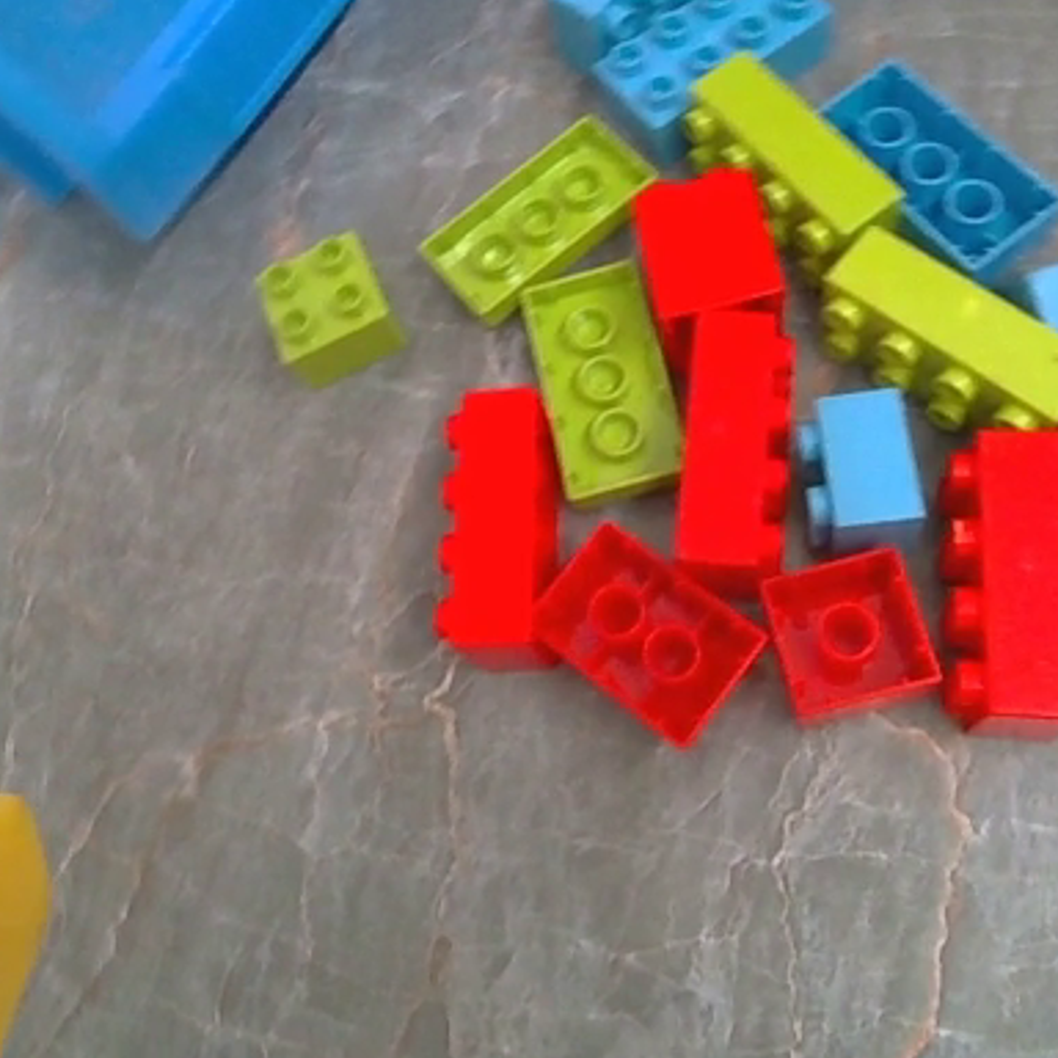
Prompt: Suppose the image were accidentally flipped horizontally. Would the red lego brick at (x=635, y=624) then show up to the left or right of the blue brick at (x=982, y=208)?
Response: right

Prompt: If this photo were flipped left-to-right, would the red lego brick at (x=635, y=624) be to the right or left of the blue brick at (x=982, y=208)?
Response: right

